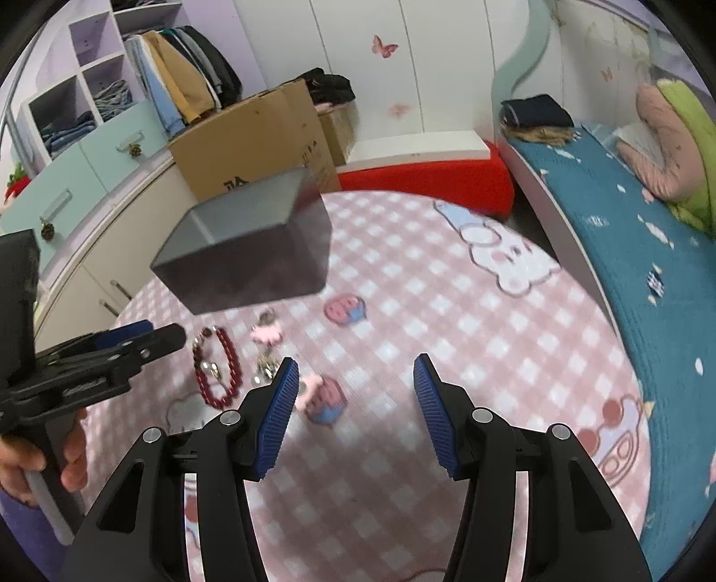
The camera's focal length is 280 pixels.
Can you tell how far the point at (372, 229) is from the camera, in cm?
about 24.9 cm
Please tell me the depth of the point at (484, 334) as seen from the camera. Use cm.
about 15.7 cm
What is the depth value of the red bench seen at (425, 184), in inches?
about 43.6 in
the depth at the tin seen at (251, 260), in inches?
about 7.4 in
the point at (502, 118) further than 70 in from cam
no
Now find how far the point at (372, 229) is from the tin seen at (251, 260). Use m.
about 0.116 m
